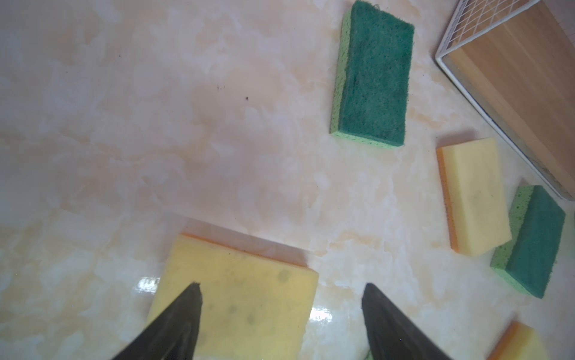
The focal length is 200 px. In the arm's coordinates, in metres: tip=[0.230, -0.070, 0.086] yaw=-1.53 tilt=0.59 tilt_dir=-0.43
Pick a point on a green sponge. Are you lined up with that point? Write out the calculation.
Green sponge: pixel (374, 63)
Where the gripper would land: (253, 255)
Error right in the image ≈ 0.111 m
Error up in the image ≈ 0.157 m
Image right, in the arm's axes = (cos(yaw), sin(yaw)) = (cos(-1.53), sin(-1.53)) = (0.041, -0.999)
Image up, in the arm's axes = (-sin(yaw), cos(yaw)) = (0.999, 0.041)
Move = error right × image right + error up × image up = 0.111 × (0.041, -0.999) + 0.157 × (0.999, 0.041) = (0.161, -0.104) m
New position = tip + move = (0.230, -0.070) + (0.161, -0.104) = (0.391, -0.174) m
Length of the move = √(0.161² + (-0.104)²) = 0.192 m
Lined up (within 0.02 m)? 0.192 ≥ 0.02, so no
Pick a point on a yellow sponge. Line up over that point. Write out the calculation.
Yellow sponge: pixel (258, 293)
Where the gripper would land: (253, 255)
Error right in the image ≈ 0.004 m
Error up in the image ≈ -0.026 m
Image right, in the arm's axes = (cos(yaw), sin(yaw)) = (cos(-1.53), sin(-1.53)) = (0.041, -0.999)
Image up, in the arm's axes = (-sin(yaw), cos(yaw)) = (0.999, 0.041)
Move = error right × image right + error up × image up = 0.004 × (0.041, -0.999) + (-0.026) × (0.999, 0.041) = (-0.026, -0.005) m
New position = tip + move = (0.230, -0.070) + (-0.026, -0.005) = (0.204, -0.075) m
Length of the move = √((-0.026)² + (-0.005)²) = 0.026 m
Already lined up (within 0.02 m)? 0.026 ≥ 0.02, so no
